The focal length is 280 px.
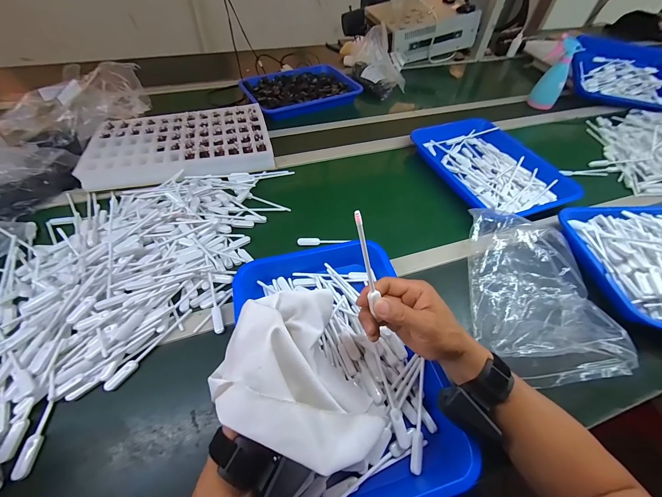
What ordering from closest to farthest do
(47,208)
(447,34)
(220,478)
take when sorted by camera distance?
(220,478), (47,208), (447,34)

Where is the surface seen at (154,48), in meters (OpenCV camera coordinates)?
(-1.110, -1.261, 1.750)

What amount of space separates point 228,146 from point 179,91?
1.646 ft

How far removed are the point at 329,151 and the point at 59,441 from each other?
0.741 metres

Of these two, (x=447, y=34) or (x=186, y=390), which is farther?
(x=447, y=34)

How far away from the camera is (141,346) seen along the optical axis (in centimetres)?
42.4

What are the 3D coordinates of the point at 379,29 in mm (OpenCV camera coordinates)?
(159, -725, 919)

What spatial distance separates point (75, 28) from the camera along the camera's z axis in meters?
1.602

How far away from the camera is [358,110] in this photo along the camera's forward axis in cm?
98.2

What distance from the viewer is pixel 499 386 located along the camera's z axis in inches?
12.44

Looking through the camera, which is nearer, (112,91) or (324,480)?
(324,480)

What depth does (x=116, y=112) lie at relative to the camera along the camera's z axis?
0.775 m

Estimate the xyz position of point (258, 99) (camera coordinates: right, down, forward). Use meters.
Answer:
(-0.228, -0.472, 0.881)

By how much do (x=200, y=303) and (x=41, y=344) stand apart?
21.7cm

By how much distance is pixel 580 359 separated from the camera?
0.421 metres

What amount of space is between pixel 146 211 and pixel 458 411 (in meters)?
0.630

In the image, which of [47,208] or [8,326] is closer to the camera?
[8,326]

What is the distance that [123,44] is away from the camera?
1.715 meters

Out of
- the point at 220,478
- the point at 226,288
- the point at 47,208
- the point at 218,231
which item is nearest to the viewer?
the point at 220,478

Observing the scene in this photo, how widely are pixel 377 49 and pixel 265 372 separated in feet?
3.809

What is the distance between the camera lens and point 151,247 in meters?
0.493

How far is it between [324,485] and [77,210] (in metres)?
0.701

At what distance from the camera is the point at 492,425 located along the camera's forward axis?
0.312 meters
